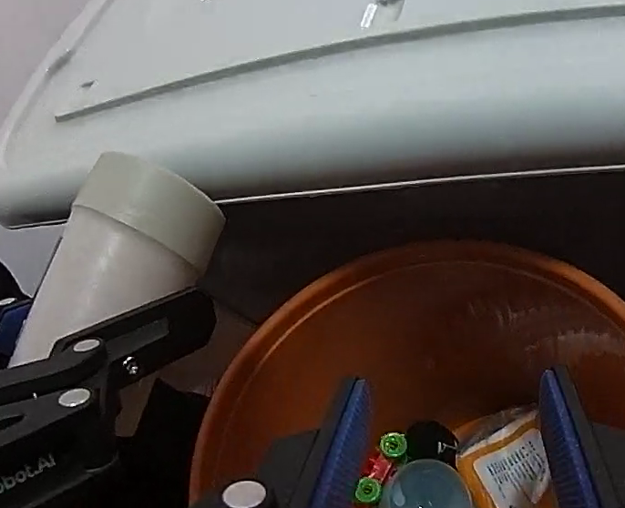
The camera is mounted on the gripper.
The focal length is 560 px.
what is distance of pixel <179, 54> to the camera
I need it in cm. Close to 32.3 centimetres.
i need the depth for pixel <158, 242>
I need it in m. 0.161 metres.
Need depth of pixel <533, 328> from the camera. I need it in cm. About 28.6 centimetres.
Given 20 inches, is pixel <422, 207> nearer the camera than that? yes
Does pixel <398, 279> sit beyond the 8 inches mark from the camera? yes
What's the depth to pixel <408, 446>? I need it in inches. 15.7 inches from the camera.
